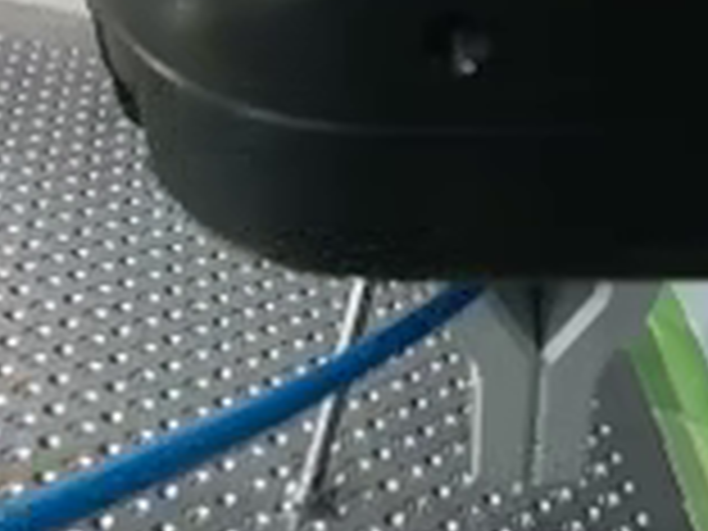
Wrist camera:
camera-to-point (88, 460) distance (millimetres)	469
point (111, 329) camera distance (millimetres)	548
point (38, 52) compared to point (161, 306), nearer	point (161, 306)
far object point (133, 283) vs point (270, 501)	point (133, 283)
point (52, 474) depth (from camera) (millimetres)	457
